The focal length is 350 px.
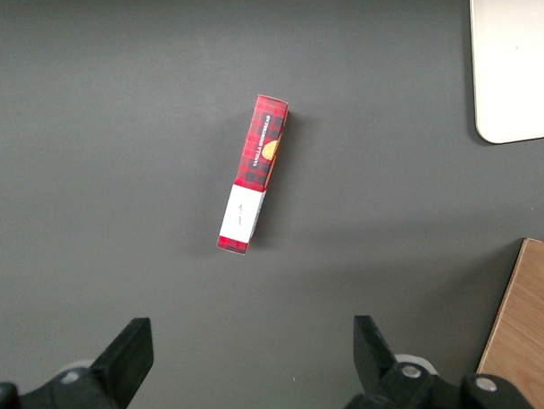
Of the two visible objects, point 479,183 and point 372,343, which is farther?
point 479,183

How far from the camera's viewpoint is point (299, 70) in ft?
1.743

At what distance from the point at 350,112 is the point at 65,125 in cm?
45.7

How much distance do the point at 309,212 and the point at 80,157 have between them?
1.264 ft

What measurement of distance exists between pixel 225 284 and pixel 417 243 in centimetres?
32.9

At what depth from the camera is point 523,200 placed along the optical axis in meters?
0.547

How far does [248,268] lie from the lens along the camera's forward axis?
587 millimetres

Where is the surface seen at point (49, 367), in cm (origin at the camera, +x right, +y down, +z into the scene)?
(-41.1, 30.1, 63.9)

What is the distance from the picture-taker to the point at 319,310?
1.949 ft

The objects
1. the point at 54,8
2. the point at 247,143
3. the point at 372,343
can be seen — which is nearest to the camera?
the point at 372,343

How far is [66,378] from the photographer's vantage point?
0.103m

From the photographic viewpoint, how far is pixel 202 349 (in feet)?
2.025

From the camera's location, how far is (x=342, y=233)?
570mm

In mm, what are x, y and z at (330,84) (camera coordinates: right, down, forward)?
(91, -184, 533)

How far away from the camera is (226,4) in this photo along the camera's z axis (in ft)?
1.708

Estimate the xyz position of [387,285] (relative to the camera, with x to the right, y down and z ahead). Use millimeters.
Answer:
(195, 138, 581)

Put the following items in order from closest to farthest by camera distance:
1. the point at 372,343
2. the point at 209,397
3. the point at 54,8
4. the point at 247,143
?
the point at 372,343 → the point at 247,143 → the point at 54,8 → the point at 209,397

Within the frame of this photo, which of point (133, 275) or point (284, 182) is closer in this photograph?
point (284, 182)

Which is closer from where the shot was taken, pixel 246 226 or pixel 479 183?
pixel 246 226

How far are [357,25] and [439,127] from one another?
200 millimetres

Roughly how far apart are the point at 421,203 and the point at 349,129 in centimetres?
16.7

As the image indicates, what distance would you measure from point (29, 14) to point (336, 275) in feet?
2.079

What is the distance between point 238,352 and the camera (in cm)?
61.4
